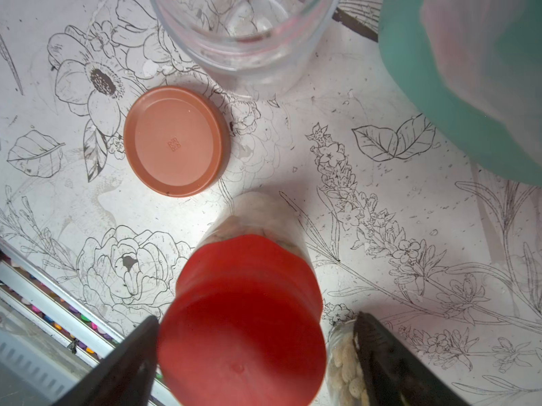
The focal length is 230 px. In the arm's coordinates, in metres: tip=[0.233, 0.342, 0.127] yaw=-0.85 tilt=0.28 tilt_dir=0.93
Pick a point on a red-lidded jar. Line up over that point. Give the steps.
Red-lidded jar: pixel (242, 351)
Where the gripper would land: (259, 329)
Error right in the image ~ -0.005 m
Error up in the image ~ 0.005 m (as if seen from straight overhead; perspective puts the point's pixel below the landing spot)
Image right, in the arm's axes = (cos(yaw), sin(yaw)) = (cos(-0.85), sin(-0.85)) = (0.660, -0.751)
Image up, in the arm's axes = (-sin(yaw), cos(yaw)) = (0.751, 0.660)
Move = error right * image right + error up * image up = -0.005 * (0.660, -0.751) + 0.005 * (0.751, 0.660) = (0.000, 0.007) m
New position = tip + move = (0.233, 0.342) + (0.000, 0.007) = (0.233, 0.349) m
Length of the move = sqrt(0.000**2 + 0.007**2) = 0.007 m
Already lined up (within 0.02 m)? 0.007 < 0.02, so yes
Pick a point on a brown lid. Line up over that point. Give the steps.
Brown lid: pixel (176, 134)
Where the gripper would land: (259, 329)
Error right in the image ~ -0.071 m
Error up in the image ~ 0.080 m
Image right, in the arm's axes = (cos(yaw), sin(yaw)) = (cos(-0.85), sin(-0.85)) = (0.660, -0.751)
Image up, in the arm's axes = (-sin(yaw), cos(yaw)) = (0.751, 0.660)
Move = error right * image right + error up * image up = -0.071 * (0.660, -0.751) + 0.080 * (0.751, 0.660) = (0.013, 0.106) m
New position = tip + move = (0.233, 0.342) + (0.013, 0.106) = (0.246, 0.448) m
Length of the move = sqrt(0.013**2 + 0.106**2) = 0.107 m
Already lined up (within 0.02 m)? 0.107 >= 0.02, so no
